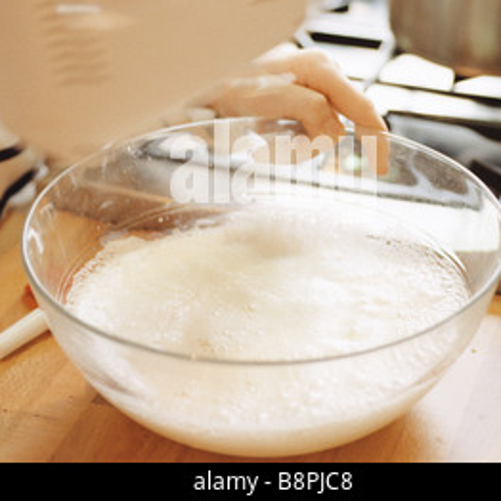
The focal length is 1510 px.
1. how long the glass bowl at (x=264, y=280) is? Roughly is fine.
26cm
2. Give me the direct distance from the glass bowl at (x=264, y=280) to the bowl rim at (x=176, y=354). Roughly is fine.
13cm
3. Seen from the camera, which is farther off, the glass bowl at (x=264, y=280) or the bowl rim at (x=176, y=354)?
the glass bowl
